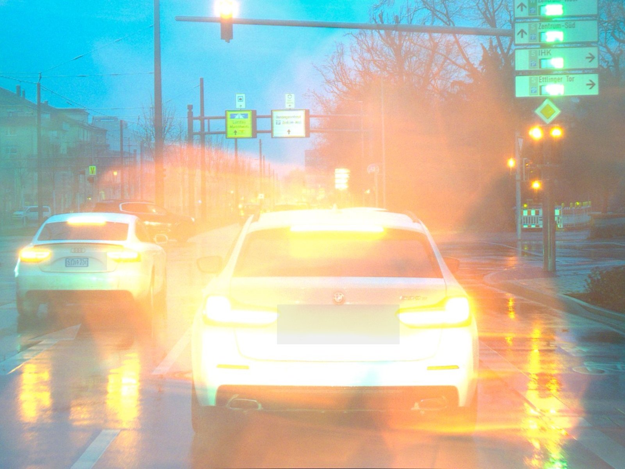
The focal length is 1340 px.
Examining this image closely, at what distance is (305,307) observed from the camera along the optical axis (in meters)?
7.61

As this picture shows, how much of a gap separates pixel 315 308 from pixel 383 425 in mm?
762

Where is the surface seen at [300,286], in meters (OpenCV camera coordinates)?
(-0.07, 0.30, 7.65)

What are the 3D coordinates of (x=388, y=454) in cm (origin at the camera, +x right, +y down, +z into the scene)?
(43, 123, 753)

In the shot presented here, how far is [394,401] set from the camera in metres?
7.58

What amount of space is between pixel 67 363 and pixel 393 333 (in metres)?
10.5

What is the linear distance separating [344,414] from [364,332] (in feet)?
1.55

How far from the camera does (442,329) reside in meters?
7.61

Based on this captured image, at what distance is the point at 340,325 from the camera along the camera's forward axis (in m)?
7.62

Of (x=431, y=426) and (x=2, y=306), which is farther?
(x=2, y=306)

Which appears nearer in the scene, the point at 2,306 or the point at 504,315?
the point at 504,315

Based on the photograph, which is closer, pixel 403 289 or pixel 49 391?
pixel 403 289

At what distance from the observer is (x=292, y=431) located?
7527mm

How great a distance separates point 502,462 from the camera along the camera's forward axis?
296 inches

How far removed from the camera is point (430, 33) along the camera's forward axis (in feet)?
94.6

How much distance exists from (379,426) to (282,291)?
36.8 inches

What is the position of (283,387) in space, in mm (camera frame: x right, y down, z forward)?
(-165, 855, 7531)

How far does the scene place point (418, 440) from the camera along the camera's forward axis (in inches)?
297

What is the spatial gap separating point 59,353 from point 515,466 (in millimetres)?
10770

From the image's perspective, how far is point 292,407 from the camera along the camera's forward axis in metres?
7.53

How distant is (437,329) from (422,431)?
58 cm
